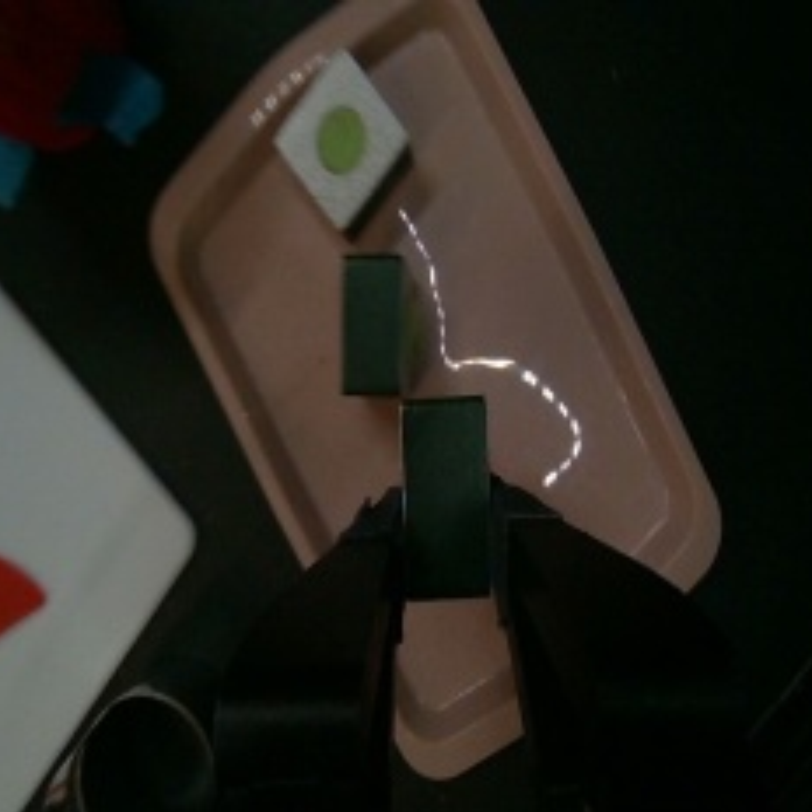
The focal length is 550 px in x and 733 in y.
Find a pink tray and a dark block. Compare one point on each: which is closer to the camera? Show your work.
Pink tray: pixel (561, 316), depth ≈ 22.0 cm
Dark block: pixel (369, 316), depth ≈ 18.4 cm
Comparison: 18.4 < 22.0
Closer: dark block
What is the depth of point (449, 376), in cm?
22.3
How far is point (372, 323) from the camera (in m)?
0.184
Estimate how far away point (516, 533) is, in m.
0.111
